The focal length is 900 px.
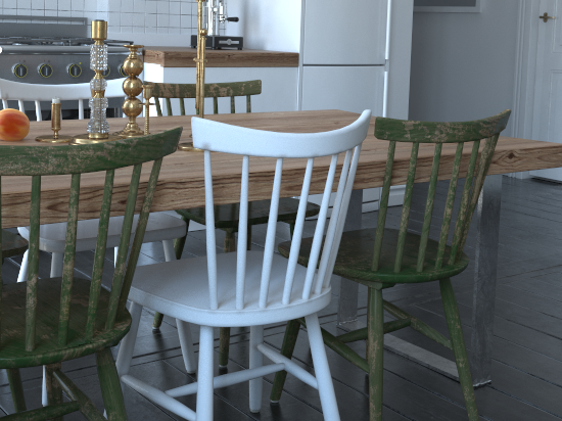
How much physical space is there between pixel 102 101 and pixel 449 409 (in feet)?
4.07

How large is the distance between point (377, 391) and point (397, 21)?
10.5 ft

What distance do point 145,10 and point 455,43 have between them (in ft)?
9.16

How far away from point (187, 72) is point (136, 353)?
173 cm

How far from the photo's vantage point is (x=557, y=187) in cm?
598

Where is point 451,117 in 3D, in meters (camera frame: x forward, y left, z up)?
(6.77, -1.29, 0.71)

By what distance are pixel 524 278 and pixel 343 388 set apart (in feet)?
4.77

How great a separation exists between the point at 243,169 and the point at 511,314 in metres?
1.87

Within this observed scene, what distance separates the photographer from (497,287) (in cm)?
365

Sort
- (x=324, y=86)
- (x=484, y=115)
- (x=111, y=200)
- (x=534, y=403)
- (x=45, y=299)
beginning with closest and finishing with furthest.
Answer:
(x=111, y=200)
(x=45, y=299)
(x=534, y=403)
(x=324, y=86)
(x=484, y=115)

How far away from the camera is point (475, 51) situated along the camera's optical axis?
6.50 metres

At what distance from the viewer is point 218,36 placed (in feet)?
14.9

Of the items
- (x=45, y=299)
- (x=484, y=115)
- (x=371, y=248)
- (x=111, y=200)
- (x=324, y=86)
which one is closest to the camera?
(x=111, y=200)

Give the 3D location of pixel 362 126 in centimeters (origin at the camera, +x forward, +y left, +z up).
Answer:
(190, -17, 18)

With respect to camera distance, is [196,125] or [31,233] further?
[196,125]

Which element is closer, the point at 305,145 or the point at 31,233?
the point at 31,233

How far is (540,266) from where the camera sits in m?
3.97

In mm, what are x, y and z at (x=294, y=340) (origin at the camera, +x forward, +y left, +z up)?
(2468, -37, -346)

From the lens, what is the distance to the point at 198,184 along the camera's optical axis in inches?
70.8

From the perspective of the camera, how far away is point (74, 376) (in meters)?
2.65

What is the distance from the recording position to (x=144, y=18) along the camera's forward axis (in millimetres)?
4750

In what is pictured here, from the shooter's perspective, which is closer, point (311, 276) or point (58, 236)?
point (311, 276)

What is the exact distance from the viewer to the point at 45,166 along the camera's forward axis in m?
1.50
